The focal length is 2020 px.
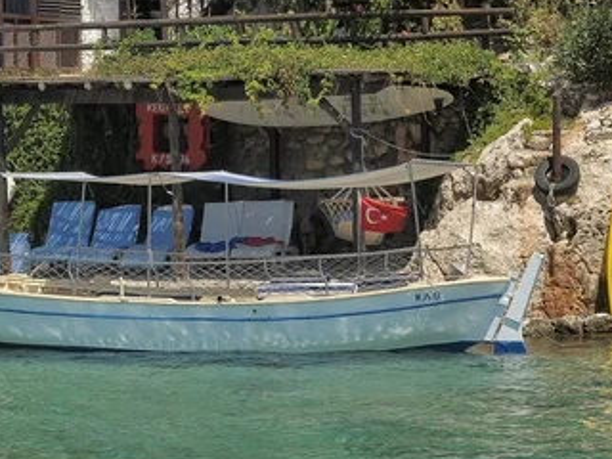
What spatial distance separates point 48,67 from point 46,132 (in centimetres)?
163

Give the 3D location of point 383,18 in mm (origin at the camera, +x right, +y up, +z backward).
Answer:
(1036, 2827, -26974)

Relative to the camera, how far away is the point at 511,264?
24.5 meters

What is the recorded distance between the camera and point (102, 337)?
23976mm

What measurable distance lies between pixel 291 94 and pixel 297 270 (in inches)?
120

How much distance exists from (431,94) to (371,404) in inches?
300

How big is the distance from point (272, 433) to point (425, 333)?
4.47m

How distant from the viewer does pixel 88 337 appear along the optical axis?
2402 centimetres

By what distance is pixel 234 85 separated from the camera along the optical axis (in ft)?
83.6

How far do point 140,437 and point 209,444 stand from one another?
2.61 ft

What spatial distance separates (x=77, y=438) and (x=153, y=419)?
3.53ft

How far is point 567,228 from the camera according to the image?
24.6 m

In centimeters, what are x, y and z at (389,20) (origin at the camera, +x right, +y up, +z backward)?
(112, 282, -2713)

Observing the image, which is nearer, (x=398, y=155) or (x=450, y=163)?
(x=450, y=163)

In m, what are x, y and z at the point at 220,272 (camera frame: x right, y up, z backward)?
(-1.13, -0.57, -26.77)

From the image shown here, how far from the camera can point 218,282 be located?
83.9ft

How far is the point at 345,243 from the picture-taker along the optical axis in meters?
28.5

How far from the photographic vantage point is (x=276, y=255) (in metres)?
27.1

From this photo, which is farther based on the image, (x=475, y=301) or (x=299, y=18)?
(x=299, y=18)

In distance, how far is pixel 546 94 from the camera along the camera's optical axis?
86.4 feet
